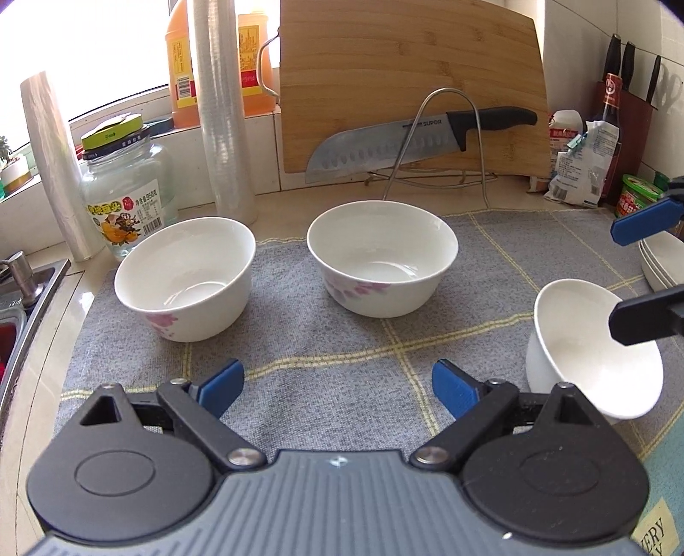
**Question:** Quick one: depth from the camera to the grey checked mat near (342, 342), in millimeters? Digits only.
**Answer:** 217

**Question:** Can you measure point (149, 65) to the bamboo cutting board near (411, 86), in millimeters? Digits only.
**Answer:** 412

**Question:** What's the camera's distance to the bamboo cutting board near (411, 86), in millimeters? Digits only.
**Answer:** 296

